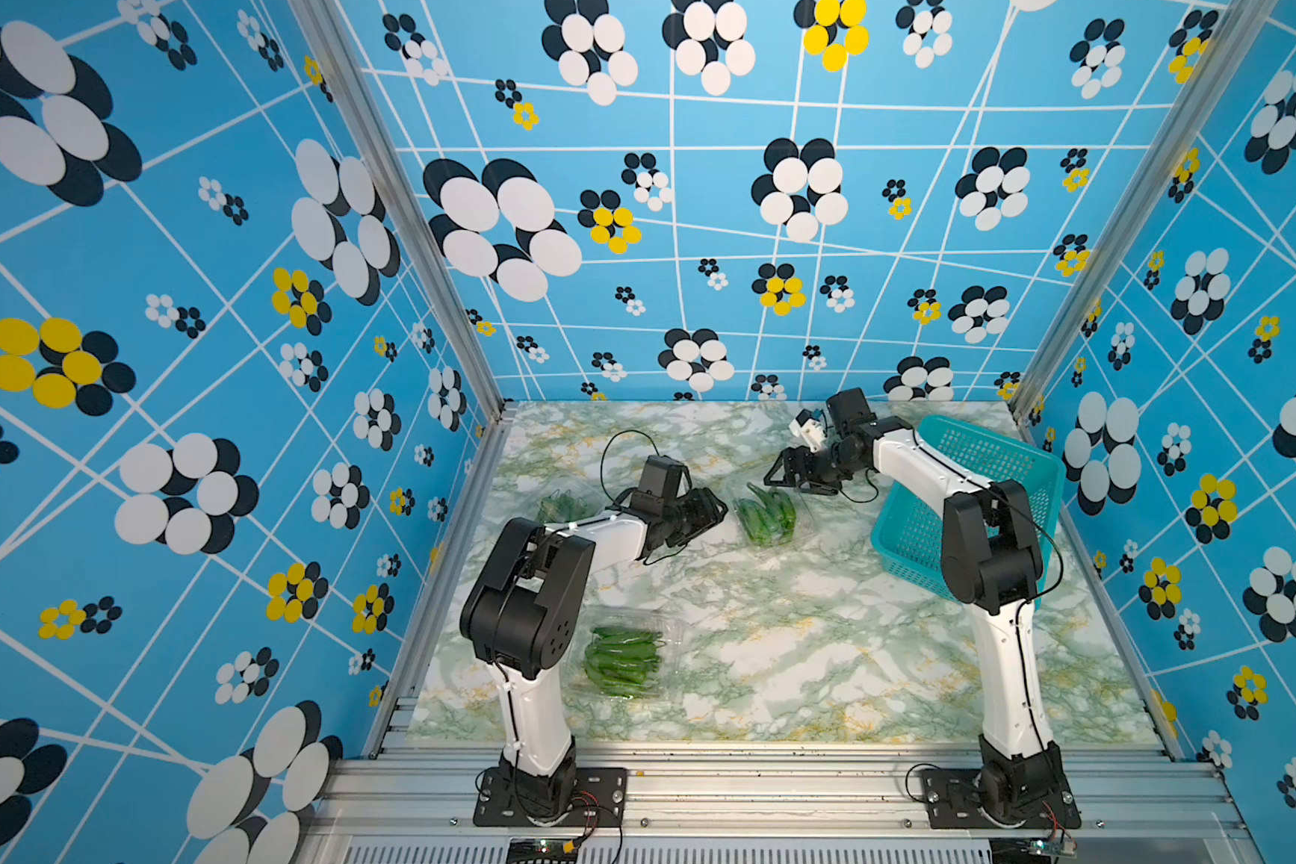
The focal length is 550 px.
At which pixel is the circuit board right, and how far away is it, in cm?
(1013, 856), 71.2 cm
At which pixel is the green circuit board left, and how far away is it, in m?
(519, 849), 0.732 m
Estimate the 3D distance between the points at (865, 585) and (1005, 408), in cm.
58.2
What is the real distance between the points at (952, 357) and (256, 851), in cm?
134.1
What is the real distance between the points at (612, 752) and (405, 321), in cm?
81.3
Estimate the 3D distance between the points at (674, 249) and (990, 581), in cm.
74.3
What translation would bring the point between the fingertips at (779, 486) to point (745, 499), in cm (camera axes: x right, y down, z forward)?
-6.2, 2.7, 2.3
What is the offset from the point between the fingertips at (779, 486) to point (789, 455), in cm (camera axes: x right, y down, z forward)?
0.8, -5.8, -8.2
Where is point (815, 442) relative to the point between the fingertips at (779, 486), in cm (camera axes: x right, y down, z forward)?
5.7, -8.0, -5.3
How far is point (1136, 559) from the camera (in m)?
0.929
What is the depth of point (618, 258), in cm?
100.1
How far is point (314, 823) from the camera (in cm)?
74.5
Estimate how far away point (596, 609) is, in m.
0.928
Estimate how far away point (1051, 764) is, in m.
0.650
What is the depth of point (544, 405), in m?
1.235
